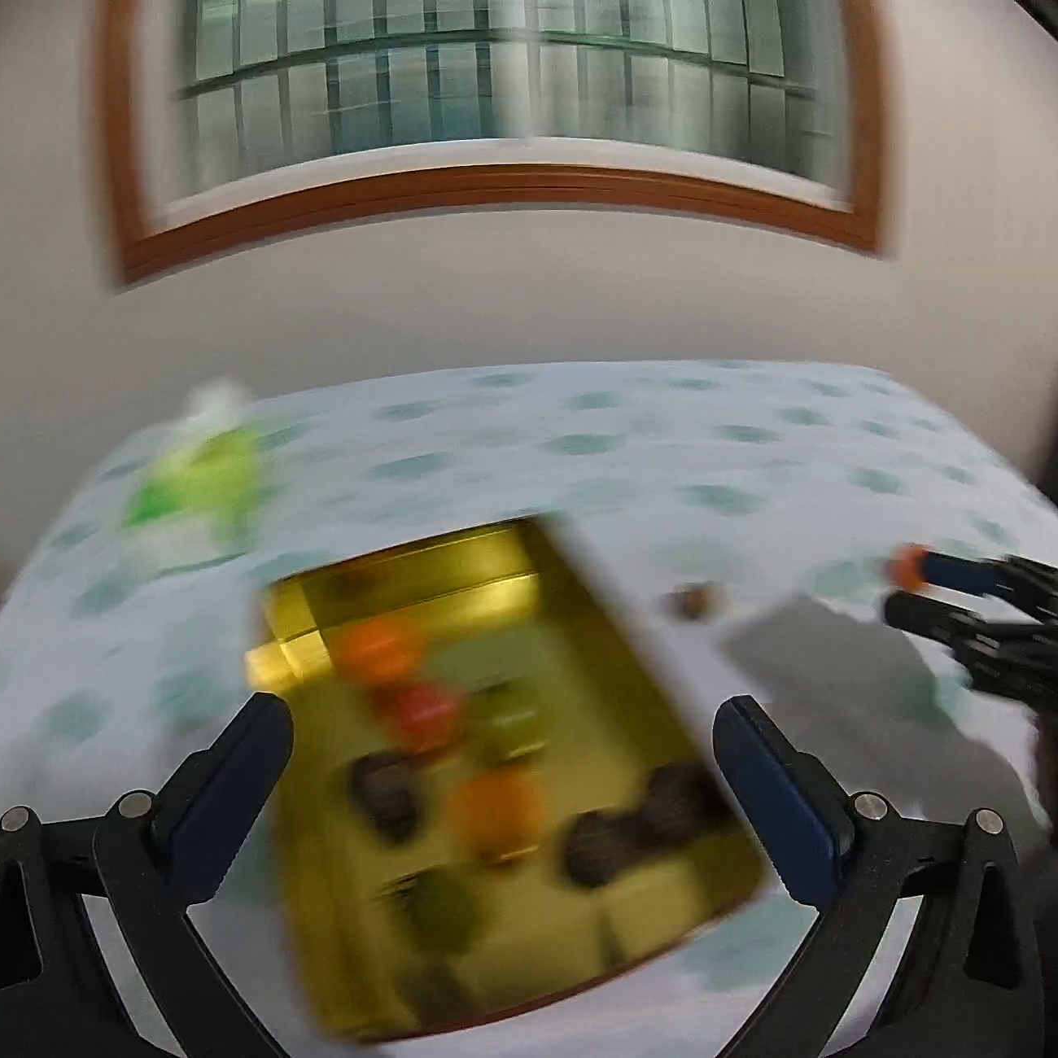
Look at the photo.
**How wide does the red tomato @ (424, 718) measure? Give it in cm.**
around 3.3 cm

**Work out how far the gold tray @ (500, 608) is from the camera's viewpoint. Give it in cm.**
around 30.4 cm

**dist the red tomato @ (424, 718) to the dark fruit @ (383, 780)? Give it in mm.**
around 37 mm

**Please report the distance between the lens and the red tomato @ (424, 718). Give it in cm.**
around 22.3 cm

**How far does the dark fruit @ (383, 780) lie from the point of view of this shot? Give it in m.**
around 0.195 m

